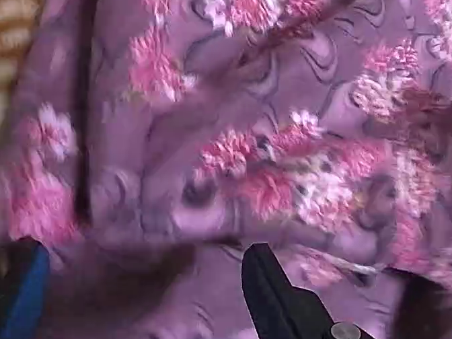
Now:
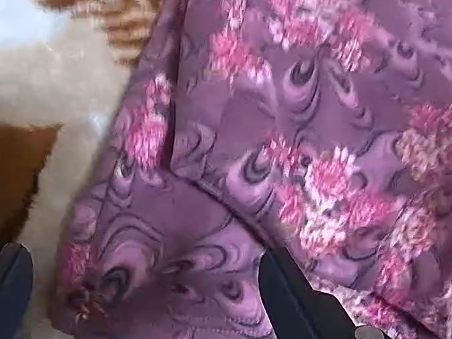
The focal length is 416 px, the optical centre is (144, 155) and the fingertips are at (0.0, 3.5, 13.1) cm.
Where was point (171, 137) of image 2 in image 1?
[83, 198]
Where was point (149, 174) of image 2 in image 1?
[50, 258]
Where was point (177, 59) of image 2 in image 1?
[84, 74]
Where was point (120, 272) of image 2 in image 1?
out of view
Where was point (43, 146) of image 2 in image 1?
out of view
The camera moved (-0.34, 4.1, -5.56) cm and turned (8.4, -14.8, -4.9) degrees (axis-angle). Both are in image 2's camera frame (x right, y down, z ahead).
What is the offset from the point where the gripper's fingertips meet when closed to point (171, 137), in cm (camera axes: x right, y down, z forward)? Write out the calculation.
In image 1: (83, 198)
Lens distortion: small
Corrected for the turn = (83, 198) rotated by (-8.4, 14.8, 4.9) degrees = (185, 260)
Disparity in y = 260 - 137 = 123 px
Pixels from centre = 260 - 155 = 105 px
Depth = (focal length * move down - pixels from centre * move ahead) / disparity = (416 * 4.1 - 105 * (-5.56)) / 123 = (1705.6 - (-583.8)) / 123 = 2289.4 / 123 = 18.6 cm
Right of the camera = (x - centre x) * depth / focal length = (171 - 144) * 18.6 / 416 = 1.2 cm
Down from the camera = (y - centre y) * depth / focal length = (137 - 155) * 18.6 / 416 = -0.8 cm
Offset = (right, down, depth) - fingertips = (1.2, -0.8, 18.6) - (0.0, 3.5, 13.1) = (1.2, -4.3, 5.5) cm
Would the fingertips close on that exact spot? no
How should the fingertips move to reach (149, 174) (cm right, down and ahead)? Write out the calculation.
In image 1: (50, 258)
Lens distortion: small
Corrected for the turn = (50, 258) rotated by (-8.4, 14.8, 4.9) degrees = (146, 318)
Disparity in y = 318 - 174 = 144 px
Pixels from centre = 318 - 155 = 163 px
Depth = (focal length * move down - pixels from centre * move ahead) / disparity = (416 * 4.1 - 163 * (-5.56)) / 144 = (1705.6 - (-906.28)) / 144 = 2611.88 / 144 = 18.1 cm
Right of the camera = (x - centre x) * depth / focal length = (149 - 144) * 18.1 / 416 = 0.2 cm
Down from the camera = (y - centre y) * depth / focal length = (174 - 155) * 18.1 / 416 = 0.8 cm
Offset = (right, down, depth) - fingertips = (0.2, 0.8, 18.1) - (0.0, 3.5, 13.1) = (0.2, -2.7, 5.0) cm
Would the fingertips close on that exact spot? no
